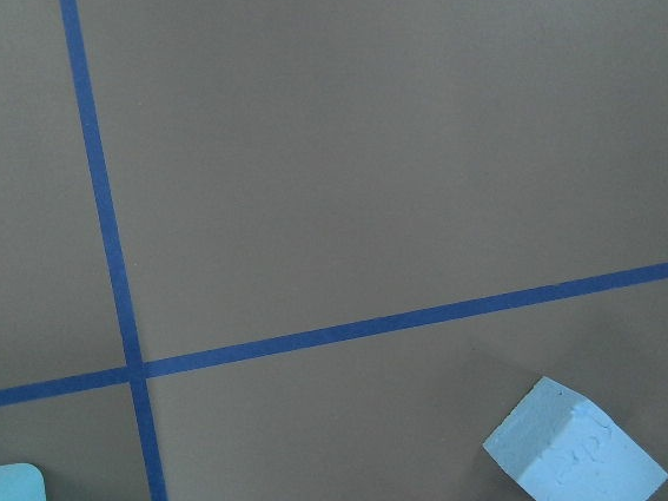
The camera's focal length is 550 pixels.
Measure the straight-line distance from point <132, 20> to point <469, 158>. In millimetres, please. 228 mm
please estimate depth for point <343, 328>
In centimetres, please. 34.5 cm
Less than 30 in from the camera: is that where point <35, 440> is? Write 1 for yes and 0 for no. 1
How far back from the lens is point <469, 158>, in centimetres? 35.0 cm
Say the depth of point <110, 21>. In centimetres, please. 34.1 cm
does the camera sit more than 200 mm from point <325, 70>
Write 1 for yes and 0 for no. 1
